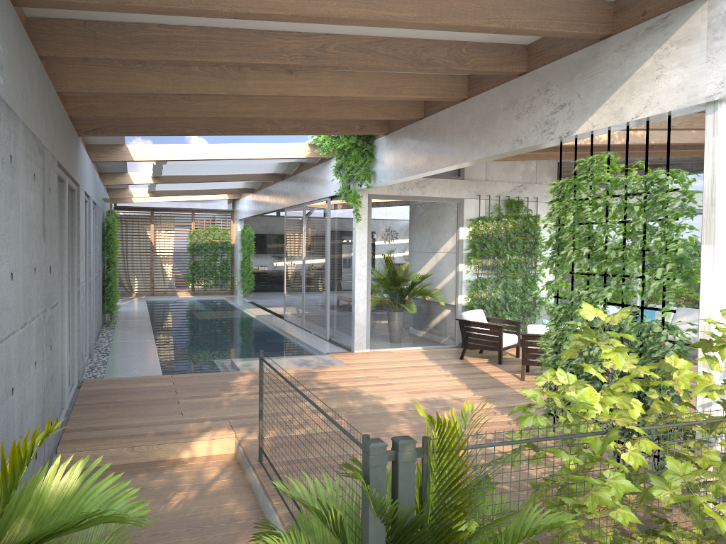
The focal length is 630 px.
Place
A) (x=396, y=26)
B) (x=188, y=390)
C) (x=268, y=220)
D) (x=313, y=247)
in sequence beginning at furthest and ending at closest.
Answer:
1. (x=268, y=220)
2. (x=313, y=247)
3. (x=188, y=390)
4. (x=396, y=26)

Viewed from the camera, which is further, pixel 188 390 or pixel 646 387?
pixel 188 390

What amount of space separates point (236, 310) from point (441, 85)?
12.5 meters

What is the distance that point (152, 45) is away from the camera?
188 inches

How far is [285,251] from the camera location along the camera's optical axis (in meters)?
15.3

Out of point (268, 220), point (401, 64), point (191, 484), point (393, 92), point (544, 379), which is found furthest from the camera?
point (268, 220)

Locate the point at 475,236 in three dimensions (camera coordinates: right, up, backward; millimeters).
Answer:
(1982, 619, -11088)

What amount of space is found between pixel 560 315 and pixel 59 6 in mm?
4352

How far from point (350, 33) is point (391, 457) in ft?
12.5

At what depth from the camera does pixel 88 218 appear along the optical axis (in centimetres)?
961

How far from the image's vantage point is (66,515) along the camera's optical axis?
225 centimetres

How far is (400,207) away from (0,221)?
26.5ft

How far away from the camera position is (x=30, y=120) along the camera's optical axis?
13.2 feet

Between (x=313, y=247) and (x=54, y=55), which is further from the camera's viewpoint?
(x=313, y=247)

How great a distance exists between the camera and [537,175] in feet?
38.2

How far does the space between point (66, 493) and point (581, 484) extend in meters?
2.34

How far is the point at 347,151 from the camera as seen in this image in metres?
10.4

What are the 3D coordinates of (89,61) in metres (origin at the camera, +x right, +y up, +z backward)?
(-2.06, 1.59, -4.73)

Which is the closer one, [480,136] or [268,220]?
[480,136]

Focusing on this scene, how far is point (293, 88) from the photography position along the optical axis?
6.30 m

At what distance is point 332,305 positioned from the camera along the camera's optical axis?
12.0 meters

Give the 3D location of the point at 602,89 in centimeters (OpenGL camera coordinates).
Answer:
(188, 143, -493)

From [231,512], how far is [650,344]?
326 centimetres
